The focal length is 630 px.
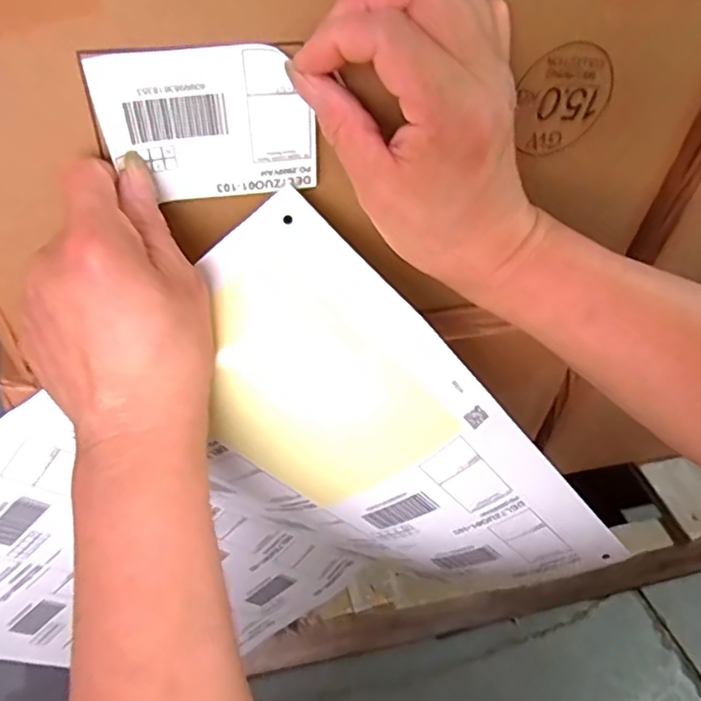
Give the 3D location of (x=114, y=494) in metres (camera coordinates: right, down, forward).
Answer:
(-0.086, 0.053, 0.230)

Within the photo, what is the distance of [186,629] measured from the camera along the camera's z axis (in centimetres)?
21.6

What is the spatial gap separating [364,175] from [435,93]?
4.8 cm

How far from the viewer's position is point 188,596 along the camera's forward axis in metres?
0.22

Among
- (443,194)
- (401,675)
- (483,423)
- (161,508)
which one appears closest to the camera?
(161,508)

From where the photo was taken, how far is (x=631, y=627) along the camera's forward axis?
68.1cm

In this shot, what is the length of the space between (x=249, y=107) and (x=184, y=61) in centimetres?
3.3

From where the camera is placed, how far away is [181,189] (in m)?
0.30

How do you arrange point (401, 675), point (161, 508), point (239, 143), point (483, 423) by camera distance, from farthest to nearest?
point (401, 675) > point (483, 423) > point (239, 143) > point (161, 508)

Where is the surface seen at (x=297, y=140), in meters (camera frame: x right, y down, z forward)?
(-0.025, -0.101, 0.300)

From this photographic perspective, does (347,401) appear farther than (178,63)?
Yes

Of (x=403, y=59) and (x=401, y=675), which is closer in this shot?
(x=403, y=59)

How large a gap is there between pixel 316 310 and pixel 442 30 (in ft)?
0.44

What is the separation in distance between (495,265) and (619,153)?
15.0 centimetres

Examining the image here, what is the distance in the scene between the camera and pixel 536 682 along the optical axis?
0.64 meters

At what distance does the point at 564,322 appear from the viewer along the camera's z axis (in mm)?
282

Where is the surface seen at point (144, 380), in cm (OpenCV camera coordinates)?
(-8.0, 1.2, 24.5)

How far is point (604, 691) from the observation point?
63.1 centimetres

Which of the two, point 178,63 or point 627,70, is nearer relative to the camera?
point 178,63

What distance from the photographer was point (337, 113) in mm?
267

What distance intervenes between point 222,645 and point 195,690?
2.0 cm

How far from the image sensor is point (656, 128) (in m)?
0.36

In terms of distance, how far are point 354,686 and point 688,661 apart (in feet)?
1.16
